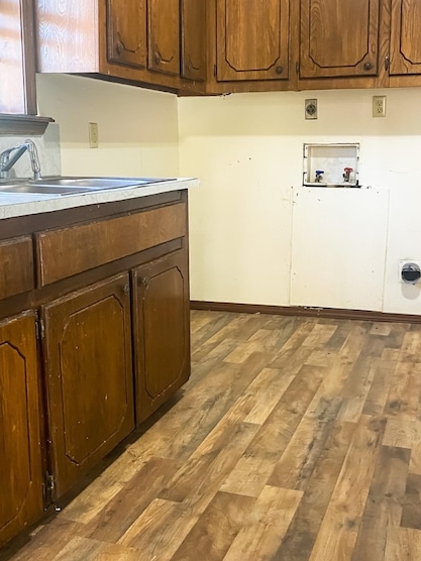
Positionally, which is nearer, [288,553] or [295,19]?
[288,553]

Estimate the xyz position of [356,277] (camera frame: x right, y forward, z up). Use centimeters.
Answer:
(85, 373, 2)

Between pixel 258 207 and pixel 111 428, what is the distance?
6.88ft

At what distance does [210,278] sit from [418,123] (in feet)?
4.97

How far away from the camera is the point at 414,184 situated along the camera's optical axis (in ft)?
11.6

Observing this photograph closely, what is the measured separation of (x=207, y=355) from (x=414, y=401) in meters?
1.01

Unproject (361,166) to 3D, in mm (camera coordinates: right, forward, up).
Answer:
(855, 3600, 641)

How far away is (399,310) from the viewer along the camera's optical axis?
3.69 m

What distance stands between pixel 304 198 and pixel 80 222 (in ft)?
7.12

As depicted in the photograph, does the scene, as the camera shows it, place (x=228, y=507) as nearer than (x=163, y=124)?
Yes

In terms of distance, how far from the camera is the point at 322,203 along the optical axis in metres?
3.70

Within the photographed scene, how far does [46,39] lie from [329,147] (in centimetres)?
184

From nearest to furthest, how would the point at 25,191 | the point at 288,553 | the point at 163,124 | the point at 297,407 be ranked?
the point at 288,553
the point at 25,191
the point at 297,407
the point at 163,124

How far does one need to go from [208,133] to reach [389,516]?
2.59 m

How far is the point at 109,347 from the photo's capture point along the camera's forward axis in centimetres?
198

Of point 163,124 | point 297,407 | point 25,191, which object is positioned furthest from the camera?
point 163,124

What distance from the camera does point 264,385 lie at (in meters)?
2.77

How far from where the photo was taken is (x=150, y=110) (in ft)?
11.3

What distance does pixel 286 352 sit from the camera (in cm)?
320

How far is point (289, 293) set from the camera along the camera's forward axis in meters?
3.87

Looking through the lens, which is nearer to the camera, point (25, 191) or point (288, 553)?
point (288, 553)

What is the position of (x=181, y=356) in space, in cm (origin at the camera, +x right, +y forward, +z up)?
(-12, 256, -30)

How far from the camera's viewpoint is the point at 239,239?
12.8ft
